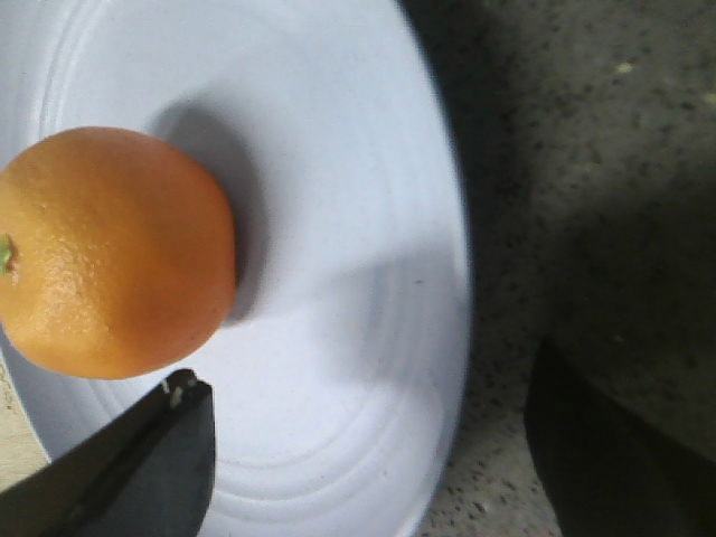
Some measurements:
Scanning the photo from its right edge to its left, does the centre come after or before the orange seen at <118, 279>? Before
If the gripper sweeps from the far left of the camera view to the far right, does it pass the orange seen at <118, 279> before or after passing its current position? Before
